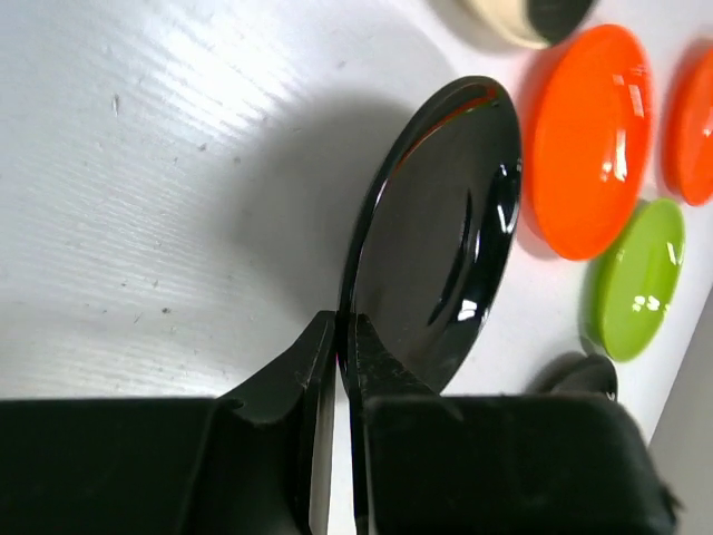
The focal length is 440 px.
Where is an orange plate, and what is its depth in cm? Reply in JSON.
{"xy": [591, 133], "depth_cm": 29.9}
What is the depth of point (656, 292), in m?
0.424
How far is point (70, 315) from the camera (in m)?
0.144
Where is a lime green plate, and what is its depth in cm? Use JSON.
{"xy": [642, 264], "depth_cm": 39.8}
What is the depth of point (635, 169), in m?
0.333
